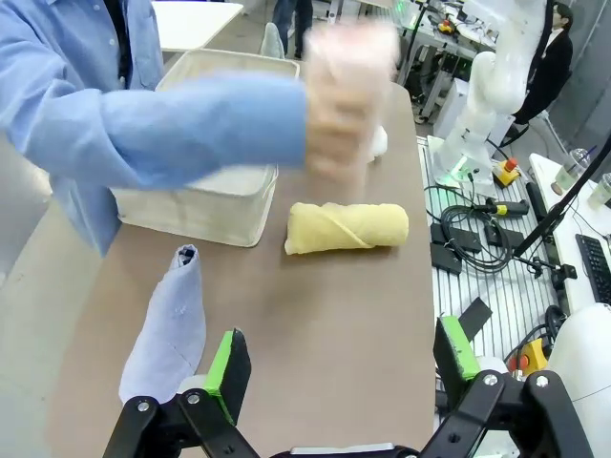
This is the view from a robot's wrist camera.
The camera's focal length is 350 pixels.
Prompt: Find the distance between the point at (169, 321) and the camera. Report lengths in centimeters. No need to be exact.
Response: 41 centimeters.

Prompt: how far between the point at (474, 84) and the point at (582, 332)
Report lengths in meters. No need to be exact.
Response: 0.77 meters.

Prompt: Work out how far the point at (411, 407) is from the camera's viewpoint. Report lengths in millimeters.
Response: 479 millimeters.

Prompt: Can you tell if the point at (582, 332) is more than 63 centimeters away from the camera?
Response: No.

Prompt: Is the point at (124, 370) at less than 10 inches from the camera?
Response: No.

